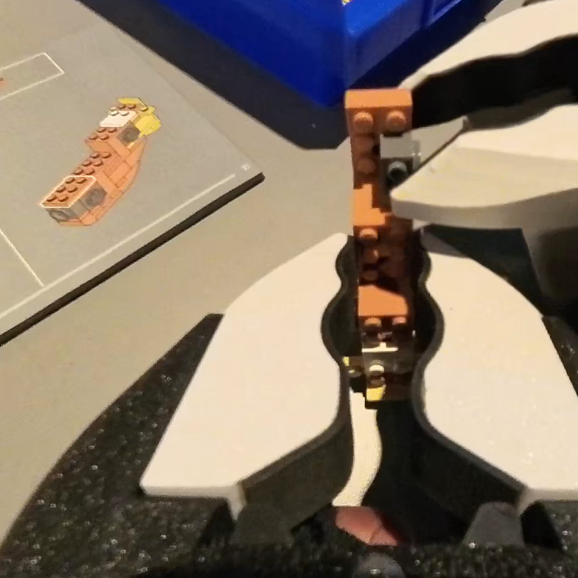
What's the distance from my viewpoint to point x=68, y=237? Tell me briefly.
The range from the camera to point x=68, y=237 is 0.196 meters.
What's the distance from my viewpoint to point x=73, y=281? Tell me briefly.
The range from the camera to point x=73, y=281 is 0.187 meters.
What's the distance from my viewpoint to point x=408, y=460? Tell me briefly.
The range from the camera to point x=408, y=460 is 0.151 meters.
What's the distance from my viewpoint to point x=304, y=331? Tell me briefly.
The range from the camera to point x=304, y=331 is 0.091 meters.
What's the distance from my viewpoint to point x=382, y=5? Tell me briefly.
The range from the camera to point x=382, y=5 is 0.179 meters.
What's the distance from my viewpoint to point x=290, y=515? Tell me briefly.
The range from the camera to point x=290, y=515 is 0.074 meters.
